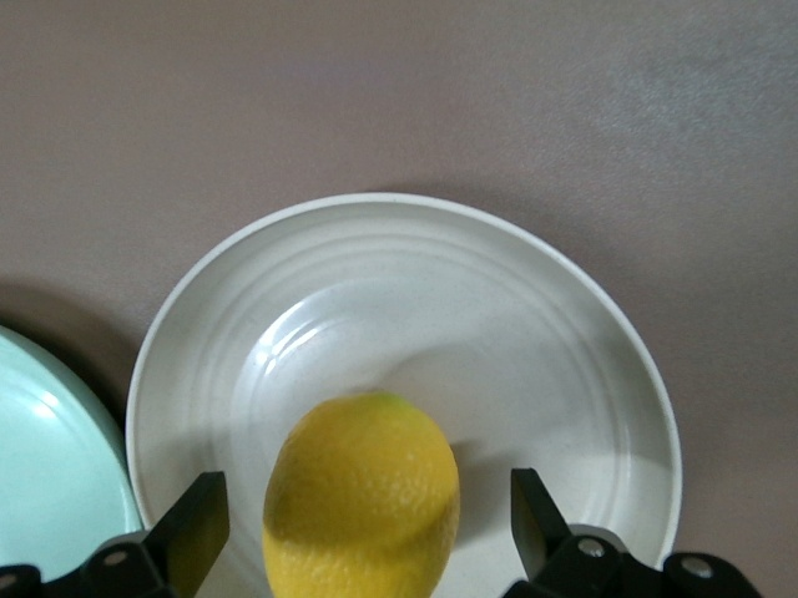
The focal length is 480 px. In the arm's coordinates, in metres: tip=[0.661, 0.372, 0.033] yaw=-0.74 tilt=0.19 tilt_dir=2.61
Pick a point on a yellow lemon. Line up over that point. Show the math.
Yellow lemon: pixel (363, 500)
Where the gripper would land: (370, 476)
Error right in the image ≈ 0.005 m
Error up in the image ≈ 0.010 m (measured in the arm's xy plane; from this camera angle, the point appears below the landing spot)
Image right, in the arm's axes = (cos(yaw), sin(yaw)) = (cos(-0.74), sin(-0.74)) = (0.738, -0.674)
Image up, in the arm's axes = (-sin(yaw), cos(yaw)) = (0.674, 0.738)
Move = error right · image right + error up · image up = 0.005 · (0.738, -0.674) + 0.010 · (0.674, 0.738) = (0.010, 0.004) m
New position = tip + move = (0.661, 0.372) + (0.010, 0.004) = (0.671, 0.376) m
Distance to move = √(0.010² + 0.004²) = 0.011 m
Lined up before moving (within 0.02 m)? 0.011 < 0.02, so yes
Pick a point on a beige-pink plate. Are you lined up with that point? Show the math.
Beige-pink plate: pixel (499, 324)
Where the gripper would land: (370, 476)
Error right in the image ≈ 0.043 m
Error up in the image ≈ 0.048 m
Image right, in the arm's axes = (cos(yaw), sin(yaw)) = (cos(-0.74), sin(-0.74)) = (0.738, -0.674)
Image up, in the arm's axes = (-sin(yaw), cos(yaw)) = (0.674, 0.738)
Move = error right · image right + error up · image up = 0.043 · (0.738, -0.674) + 0.048 · (0.674, 0.738) = (0.064, 0.006) m
New position = tip + move = (0.661, 0.372) + (0.064, 0.006) = (0.725, 0.378) m
Distance to move = √(0.064² + 0.006²) = 0.064 m
Lined up (within 0.02 m)? 0.064 ≥ 0.02, so no
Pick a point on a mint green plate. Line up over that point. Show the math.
Mint green plate: pixel (50, 462)
Where the gripper would land: (370, 476)
Error right in the image ≈ -0.158 m
Error up in the image ≈ -0.021 m (measured in the arm's xy plane; from this camera angle, the point appears above the landing spot)
Image right, in the arm's axes = (cos(yaw), sin(yaw)) = (cos(-0.74), sin(-0.74)) = (0.738, -0.674)
Image up, in the arm's axes = (-sin(yaw), cos(yaw)) = (0.674, 0.738)
Move = error right · image right + error up · image up = -0.158 · (0.738, -0.674) + (-0.021) · (0.674, 0.738) = (-0.131, 0.091) m
New position = tip + move = (0.661, 0.372) + (-0.131, 0.091) = (0.530, 0.463) m
Distance to move = √((-0.131)² + 0.091²) = 0.160 m
Lined up before moving (within 0.02 m)? 0.160 ≥ 0.02, so no
